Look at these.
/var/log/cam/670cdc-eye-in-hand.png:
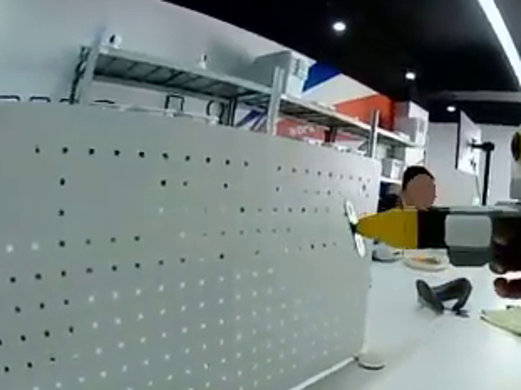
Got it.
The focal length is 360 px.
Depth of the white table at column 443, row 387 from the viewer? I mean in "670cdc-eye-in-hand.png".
Roughly 46.4 centimeters.
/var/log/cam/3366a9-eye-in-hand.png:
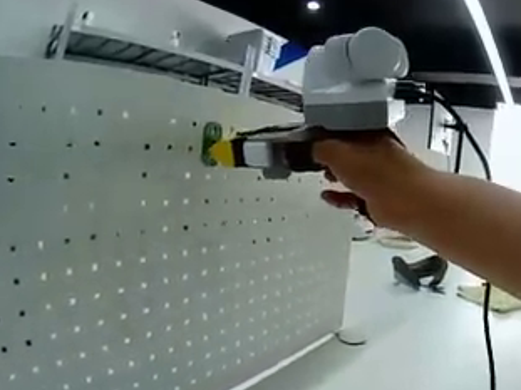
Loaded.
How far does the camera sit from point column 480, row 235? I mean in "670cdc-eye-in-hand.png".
Roughly 18.6 centimeters.
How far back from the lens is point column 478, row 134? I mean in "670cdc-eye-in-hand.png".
Roughly 209.0 centimeters.
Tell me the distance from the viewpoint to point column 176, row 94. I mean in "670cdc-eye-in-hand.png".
Roughly 288.3 centimeters.
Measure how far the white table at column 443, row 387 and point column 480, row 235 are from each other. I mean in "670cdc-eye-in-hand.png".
Roughly 43.6 centimeters.
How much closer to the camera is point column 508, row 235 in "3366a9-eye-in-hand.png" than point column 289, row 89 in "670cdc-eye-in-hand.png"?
286.6 centimeters.
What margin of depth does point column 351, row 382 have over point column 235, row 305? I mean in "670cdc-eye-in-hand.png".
Roughly 9.9 centimeters.
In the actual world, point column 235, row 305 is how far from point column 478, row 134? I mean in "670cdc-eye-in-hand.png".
Roughly 232.7 centimeters.
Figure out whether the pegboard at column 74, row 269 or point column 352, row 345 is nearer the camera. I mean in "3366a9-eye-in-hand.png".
The pegboard at column 74, row 269.
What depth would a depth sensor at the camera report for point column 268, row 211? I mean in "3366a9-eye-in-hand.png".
Roughly 44.7 centimeters.
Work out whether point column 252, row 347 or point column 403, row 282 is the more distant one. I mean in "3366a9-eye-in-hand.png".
Point column 403, row 282.
